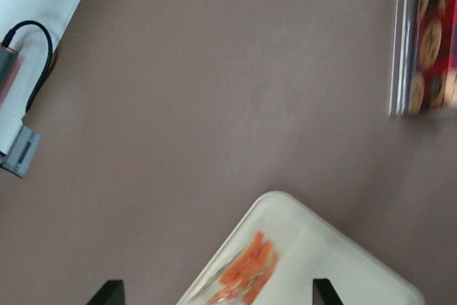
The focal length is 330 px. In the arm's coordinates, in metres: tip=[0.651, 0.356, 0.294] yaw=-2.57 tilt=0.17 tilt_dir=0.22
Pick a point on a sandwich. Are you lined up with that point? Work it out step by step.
Sandwich: pixel (242, 276)
Going straight down, the gripper lands at: (271, 194)
Error right in the image ~ -0.041 m
Error up in the image ~ -0.115 m
Image right, in the arm's axes = (cos(yaw), sin(yaw)) = (cos(-2.57), sin(-2.57)) = (-0.841, -0.541)
Image up, in the arm's axes = (-sin(yaw), cos(yaw)) = (0.541, -0.841)
Move = error right * image right + error up * image up = -0.041 * (-0.841, -0.541) + (-0.115) * (0.541, -0.841) = (-0.028, 0.119) m
Target = tip + move = (0.651, 0.356) + (-0.028, 0.119) = (0.623, 0.475) m
Distance to move = sqrt((-0.028)**2 + 0.119**2) = 0.122 m
Lined up (within 0.02 m)? 0.122 >= 0.02, so no
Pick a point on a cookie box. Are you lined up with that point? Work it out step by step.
Cookie box: pixel (449, 37)
Going straight down, the gripper lands at: (271, 194)
Error right in the image ~ 0.178 m
Error up in the image ~ 0.162 m
Image right, in the arm's axes = (cos(yaw), sin(yaw)) = (cos(-2.57), sin(-2.57)) = (-0.841, -0.541)
Image up, in the arm's axes = (-sin(yaw), cos(yaw)) = (0.541, -0.841)
Move = error right * image right + error up * image up = 0.178 * (-0.841, -0.541) + 0.162 * (0.541, -0.841) = (-0.062, -0.233) m
Target = tip + move = (0.651, 0.356) + (-0.062, -0.233) = (0.589, 0.123) m
Distance to move = sqrt((-0.062)**2 + (-0.233)**2) = 0.241 m
Lined up (within 0.02 m)? 0.241 >= 0.02, so no
